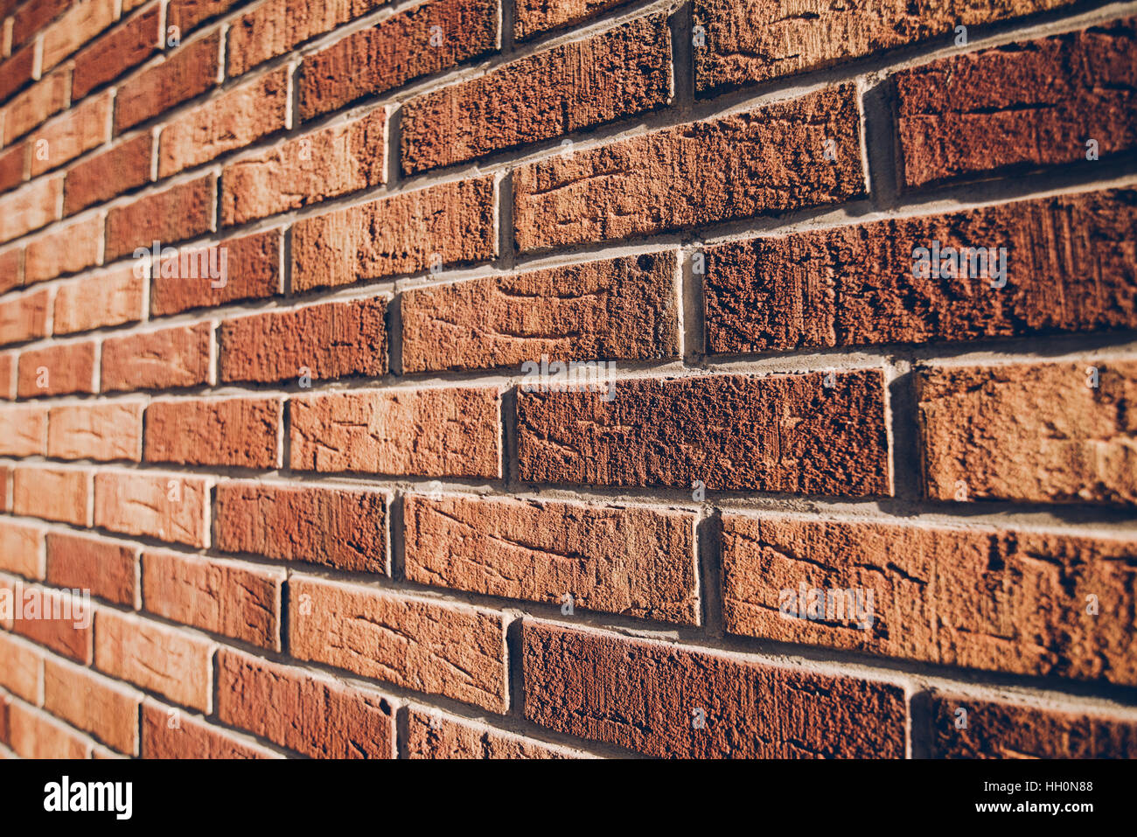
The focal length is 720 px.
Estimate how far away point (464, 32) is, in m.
0.49
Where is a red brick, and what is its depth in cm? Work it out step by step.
Pixel: (706, 693)
Edges: (526, 676), (904, 730)
Span in the image = √((904 − 526)² + (730 − 676)²) = 382 px
Real span ≈ 21.0 cm
Depth = focal length × real span ÷ span in the image = 720 × 21.0 ÷ 382 = 39.6 cm
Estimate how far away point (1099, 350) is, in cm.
32.1
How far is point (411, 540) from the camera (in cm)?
49.4
